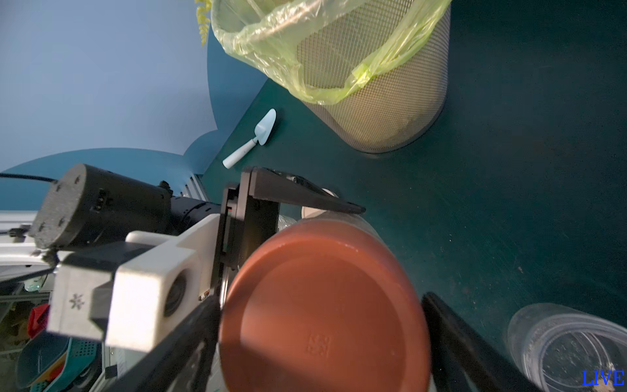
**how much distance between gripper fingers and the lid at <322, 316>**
Approximately 1.7 cm

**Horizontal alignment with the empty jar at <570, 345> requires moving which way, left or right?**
Right

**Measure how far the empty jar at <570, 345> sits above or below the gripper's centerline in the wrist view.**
Down by 15.1 cm

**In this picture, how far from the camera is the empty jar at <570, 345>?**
Approximately 22.6 cm

